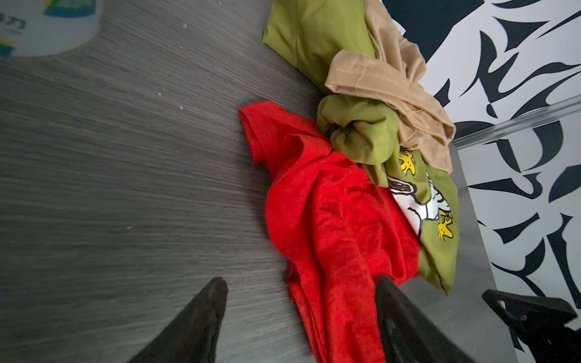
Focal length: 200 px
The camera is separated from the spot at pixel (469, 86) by 0.518 m.
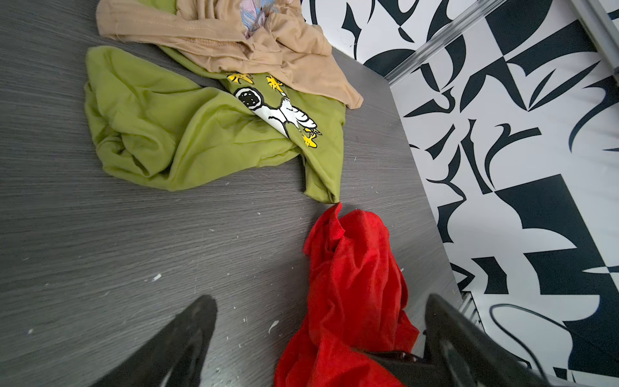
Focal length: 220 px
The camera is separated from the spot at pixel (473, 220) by 0.662 m.
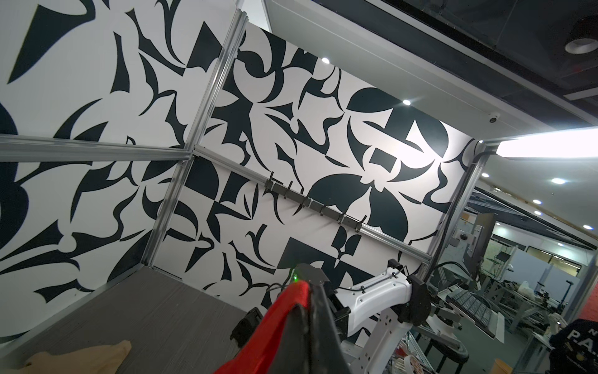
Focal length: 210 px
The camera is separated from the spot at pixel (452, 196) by 0.843 m.
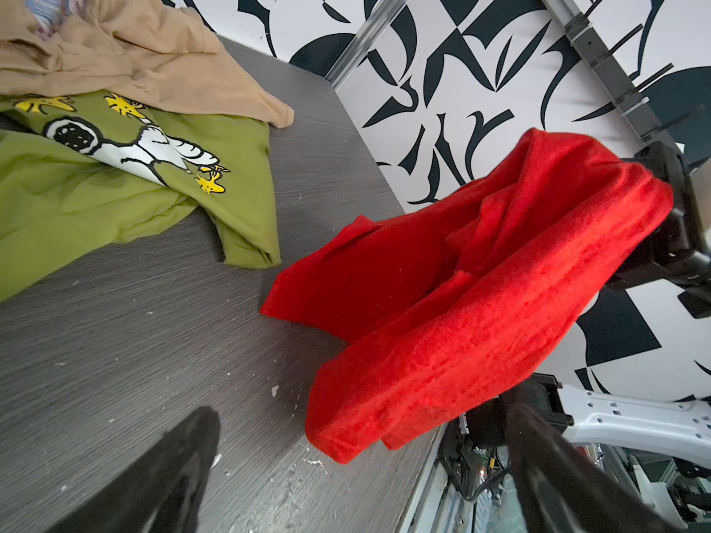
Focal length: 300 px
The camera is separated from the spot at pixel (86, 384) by 0.212 m.
